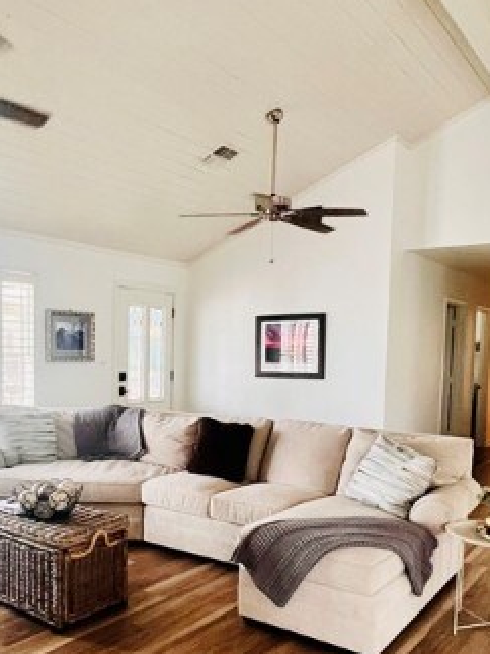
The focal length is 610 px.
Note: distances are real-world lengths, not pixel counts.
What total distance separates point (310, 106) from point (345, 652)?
4.10 meters

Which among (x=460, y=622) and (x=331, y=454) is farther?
(x=331, y=454)

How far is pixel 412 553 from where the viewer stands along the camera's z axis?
289cm

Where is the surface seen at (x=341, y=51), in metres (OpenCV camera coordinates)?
(0.63, -1.86, 4.64)

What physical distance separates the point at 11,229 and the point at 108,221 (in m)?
0.93

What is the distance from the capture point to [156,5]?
3730mm

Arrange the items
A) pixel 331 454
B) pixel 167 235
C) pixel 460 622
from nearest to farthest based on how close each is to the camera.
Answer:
pixel 460 622 → pixel 331 454 → pixel 167 235

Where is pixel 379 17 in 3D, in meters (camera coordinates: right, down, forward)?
(0.84, -1.97, 4.40)

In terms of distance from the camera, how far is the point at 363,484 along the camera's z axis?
3549 millimetres

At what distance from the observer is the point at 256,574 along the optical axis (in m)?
2.91

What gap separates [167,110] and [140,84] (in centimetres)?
40

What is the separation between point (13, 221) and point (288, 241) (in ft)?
9.33

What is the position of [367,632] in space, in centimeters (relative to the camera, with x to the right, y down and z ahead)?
(54, 139, 265)

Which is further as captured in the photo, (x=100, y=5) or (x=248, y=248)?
(x=248, y=248)

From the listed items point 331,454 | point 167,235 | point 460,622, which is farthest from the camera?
point 167,235

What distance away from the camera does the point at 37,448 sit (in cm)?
464

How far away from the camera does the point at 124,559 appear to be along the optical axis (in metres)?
3.13

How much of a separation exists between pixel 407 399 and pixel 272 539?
3.76 m

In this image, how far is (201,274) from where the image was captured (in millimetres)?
7545

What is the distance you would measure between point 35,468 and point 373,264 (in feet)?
12.1

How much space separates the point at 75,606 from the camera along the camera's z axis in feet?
9.39

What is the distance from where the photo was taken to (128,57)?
4093 mm
